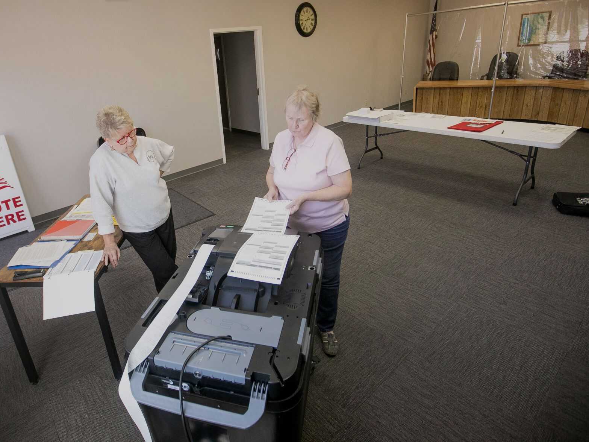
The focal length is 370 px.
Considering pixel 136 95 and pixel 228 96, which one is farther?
pixel 228 96

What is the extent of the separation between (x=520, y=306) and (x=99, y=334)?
8.72 ft

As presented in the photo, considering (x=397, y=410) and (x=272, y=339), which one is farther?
(x=397, y=410)

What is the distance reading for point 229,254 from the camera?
3.92 ft

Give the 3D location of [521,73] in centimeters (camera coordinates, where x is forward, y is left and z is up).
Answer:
(634, -381, 249)

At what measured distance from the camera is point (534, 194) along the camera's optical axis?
3.91m

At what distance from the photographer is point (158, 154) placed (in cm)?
189

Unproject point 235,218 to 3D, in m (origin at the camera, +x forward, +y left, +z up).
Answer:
(3.59, 0.58, 0.03)

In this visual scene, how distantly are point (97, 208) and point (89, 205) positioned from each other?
69cm

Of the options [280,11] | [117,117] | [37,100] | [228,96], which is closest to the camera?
[117,117]

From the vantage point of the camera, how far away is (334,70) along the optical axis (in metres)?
6.54

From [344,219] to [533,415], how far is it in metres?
1.23

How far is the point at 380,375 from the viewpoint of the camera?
1923mm

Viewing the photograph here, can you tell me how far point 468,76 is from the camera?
7.02 metres

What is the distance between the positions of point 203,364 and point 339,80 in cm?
661

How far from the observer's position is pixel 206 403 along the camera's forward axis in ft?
2.86

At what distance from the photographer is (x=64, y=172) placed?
384cm

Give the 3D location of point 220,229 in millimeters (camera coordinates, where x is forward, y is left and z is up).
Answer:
(1403, 285, -33)

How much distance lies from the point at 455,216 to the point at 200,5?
383 centimetres

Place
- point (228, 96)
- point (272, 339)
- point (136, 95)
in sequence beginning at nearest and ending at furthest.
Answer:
point (272, 339) → point (136, 95) → point (228, 96)

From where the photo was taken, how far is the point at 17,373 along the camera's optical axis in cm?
199

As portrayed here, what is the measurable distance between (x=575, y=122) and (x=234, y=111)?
18.1 ft

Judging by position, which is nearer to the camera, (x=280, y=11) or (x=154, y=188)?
(x=154, y=188)
